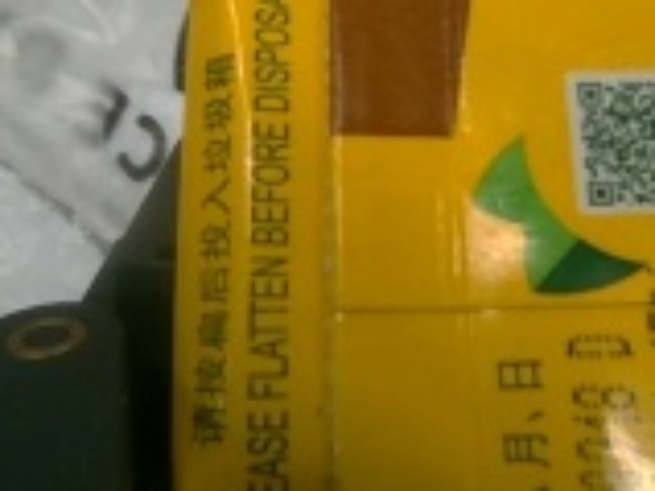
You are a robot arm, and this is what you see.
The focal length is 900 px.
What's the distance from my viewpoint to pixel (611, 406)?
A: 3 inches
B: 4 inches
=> A
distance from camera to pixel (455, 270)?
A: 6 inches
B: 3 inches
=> B
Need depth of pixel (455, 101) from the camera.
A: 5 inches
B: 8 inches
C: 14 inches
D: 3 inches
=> D
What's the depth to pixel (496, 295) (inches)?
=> 3 inches
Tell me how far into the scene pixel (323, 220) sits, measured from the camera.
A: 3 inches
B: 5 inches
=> A
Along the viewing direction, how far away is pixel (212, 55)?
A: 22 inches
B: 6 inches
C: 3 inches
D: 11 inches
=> C
